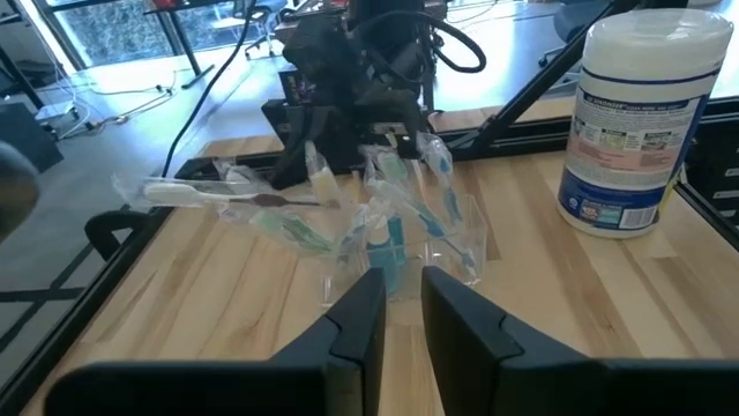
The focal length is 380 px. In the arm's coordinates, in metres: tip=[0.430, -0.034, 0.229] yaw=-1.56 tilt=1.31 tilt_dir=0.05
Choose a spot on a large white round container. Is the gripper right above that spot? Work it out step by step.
Large white round container: pixel (655, 50)
Where the gripper would land: below the image
Gap right in the image ≈ 0.218 m
Gap up in the image ≈ 0.239 m
Image right, in the arm's axes = (cos(yaw), sin(yaw)) = (cos(-1.56), sin(-1.56)) = (0.011, -1.000)
Image up, in the arm's axes = (-sin(yaw), cos(yaw)) = (1.000, 0.011)
Move = gap right * image right + gap up * image up = 0.218 * (0.011, -1.000) + 0.239 * (1.000, 0.011) = (0.241, -0.215) m
Goal = tip + move = (0.430, -0.034) + (0.241, -0.215) = (0.671, -0.249) m
Distance to move = sqrt(0.241^2 + (-0.215)^2) = 0.323 m
Lined up (within 0.02 m)? 0.323 >= 0.02, so no
